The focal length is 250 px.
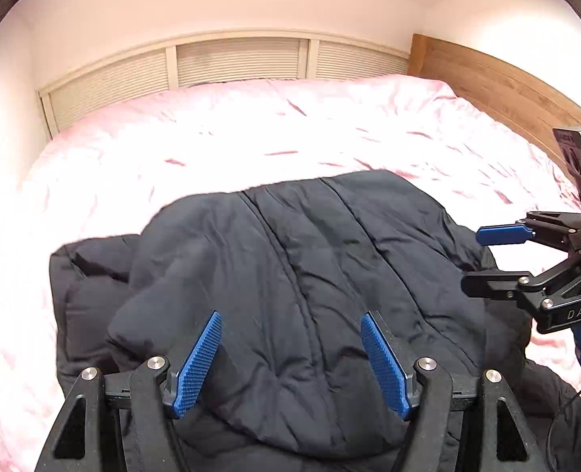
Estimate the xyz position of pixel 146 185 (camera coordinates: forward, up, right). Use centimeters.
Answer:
(37.6, 9.2, -25.2)

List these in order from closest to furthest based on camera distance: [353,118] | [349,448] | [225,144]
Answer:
[349,448] < [225,144] < [353,118]

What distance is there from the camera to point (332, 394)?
0.128 m

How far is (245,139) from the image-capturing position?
49.3 cm

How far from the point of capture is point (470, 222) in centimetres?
36.3

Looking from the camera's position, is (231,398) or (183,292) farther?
(183,292)

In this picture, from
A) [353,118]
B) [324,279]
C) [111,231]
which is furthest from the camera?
[353,118]

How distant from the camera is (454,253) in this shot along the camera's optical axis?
230 mm

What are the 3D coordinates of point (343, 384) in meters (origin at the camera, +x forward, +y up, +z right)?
(0.131, -0.091, 0.033)

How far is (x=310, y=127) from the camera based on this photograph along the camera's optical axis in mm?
565

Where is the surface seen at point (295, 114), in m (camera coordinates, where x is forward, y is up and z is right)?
(0.632, 0.339, 0.015)

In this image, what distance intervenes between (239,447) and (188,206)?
19.0cm

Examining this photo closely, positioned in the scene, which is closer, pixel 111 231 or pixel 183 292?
pixel 183 292

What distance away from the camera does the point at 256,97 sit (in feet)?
2.348

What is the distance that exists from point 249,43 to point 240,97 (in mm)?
484

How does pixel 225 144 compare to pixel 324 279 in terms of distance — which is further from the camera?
pixel 225 144

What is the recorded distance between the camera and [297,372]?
0.133 metres

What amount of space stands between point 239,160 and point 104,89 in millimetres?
959

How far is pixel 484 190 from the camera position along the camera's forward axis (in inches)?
18.19

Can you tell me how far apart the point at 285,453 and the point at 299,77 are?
1.390 meters

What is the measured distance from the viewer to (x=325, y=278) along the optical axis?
188mm

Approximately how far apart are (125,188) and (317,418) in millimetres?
450

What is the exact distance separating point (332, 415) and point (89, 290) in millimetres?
206
